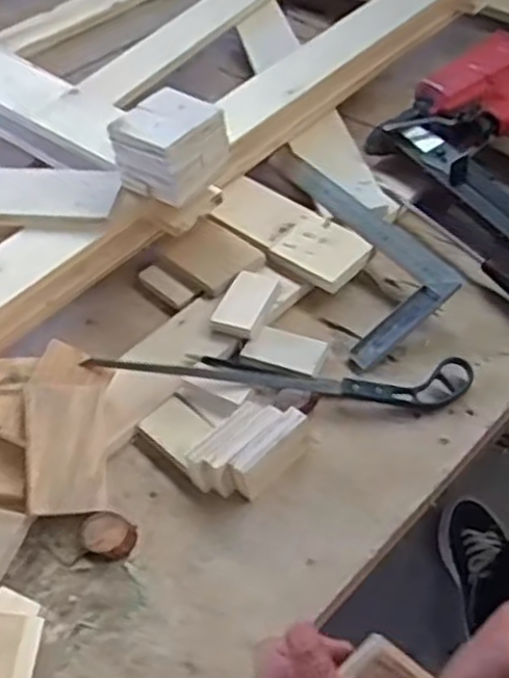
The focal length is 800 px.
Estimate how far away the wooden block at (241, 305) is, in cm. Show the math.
Opposite edges: (268, 274), (230, 335)
Actual size ≈ 6.9 cm
Apparent size = √((268 - 230)² + (335 - 274)²) = 72 px
Distance from the camera = focal length × actual size / apparent size = 800 × 6.9 / 72 = 76.7 cm
